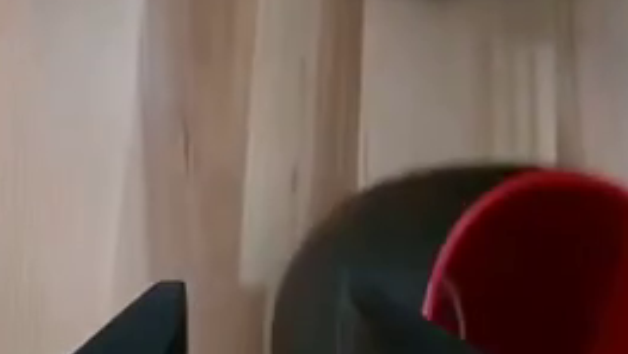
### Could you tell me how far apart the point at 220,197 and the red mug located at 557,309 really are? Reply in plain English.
In the real scene, the point at 220,197 and the red mug located at 557,309 are separated by 117 mm, point to point.

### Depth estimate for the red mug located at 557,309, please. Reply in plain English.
The camera sees the red mug located at 557,309 at a depth of 252 mm.

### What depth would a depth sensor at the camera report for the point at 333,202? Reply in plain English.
The distance between the camera and the point at 333,202 comes out to 296 mm.

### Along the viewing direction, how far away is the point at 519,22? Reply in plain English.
The photo places the point at 519,22 at a depth of 343 mm.

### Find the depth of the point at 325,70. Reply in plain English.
From the lens, the point at 325,70 is about 305 mm away.

